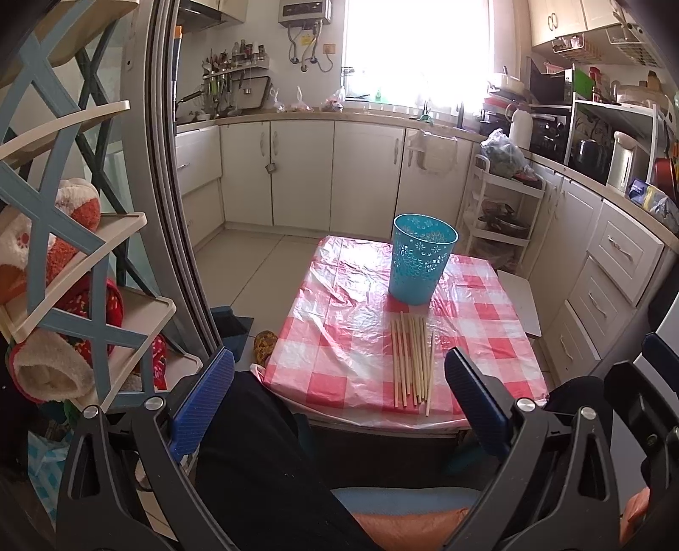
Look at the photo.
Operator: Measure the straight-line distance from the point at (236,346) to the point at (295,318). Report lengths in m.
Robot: 0.51
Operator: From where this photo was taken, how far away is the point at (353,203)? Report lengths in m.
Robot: 1.46
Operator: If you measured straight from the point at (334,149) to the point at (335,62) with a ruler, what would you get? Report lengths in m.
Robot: 0.84
